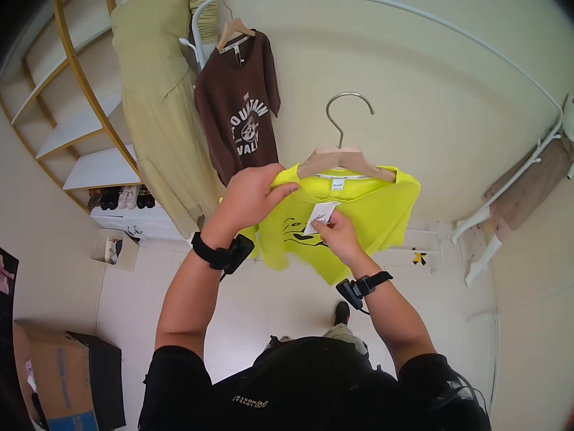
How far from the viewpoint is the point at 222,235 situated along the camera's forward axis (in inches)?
12.10

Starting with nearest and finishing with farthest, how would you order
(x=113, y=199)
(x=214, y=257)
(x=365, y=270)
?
(x=214, y=257), (x=365, y=270), (x=113, y=199)

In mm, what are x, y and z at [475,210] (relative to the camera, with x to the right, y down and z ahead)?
(1460, -52, 1257)

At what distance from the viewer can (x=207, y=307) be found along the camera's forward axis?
32.4cm

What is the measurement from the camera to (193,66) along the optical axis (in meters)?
0.586

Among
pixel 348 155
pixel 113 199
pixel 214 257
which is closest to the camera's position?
pixel 348 155

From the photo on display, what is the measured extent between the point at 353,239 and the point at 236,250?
225 mm

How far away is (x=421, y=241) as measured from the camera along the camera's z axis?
148.2 cm

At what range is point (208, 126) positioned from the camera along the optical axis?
1.678 feet

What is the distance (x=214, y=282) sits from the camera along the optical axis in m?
0.327

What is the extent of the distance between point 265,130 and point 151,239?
53.53 inches

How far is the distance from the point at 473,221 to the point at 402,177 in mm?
1640

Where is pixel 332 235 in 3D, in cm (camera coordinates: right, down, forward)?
(8.8, 3.9, 42.2)

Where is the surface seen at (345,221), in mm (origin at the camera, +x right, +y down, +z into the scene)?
(116, 12, 431)

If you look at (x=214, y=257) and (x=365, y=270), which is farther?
(x=365, y=270)

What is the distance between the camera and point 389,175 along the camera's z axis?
1.080 feet

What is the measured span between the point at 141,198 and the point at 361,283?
1.450 meters

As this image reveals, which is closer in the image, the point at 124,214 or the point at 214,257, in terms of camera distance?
the point at 214,257

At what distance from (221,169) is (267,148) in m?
0.318

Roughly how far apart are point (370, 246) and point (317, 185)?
0.955 ft

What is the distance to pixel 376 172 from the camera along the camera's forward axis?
319mm

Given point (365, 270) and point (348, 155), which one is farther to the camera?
point (365, 270)

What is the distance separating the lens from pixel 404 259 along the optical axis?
1467mm
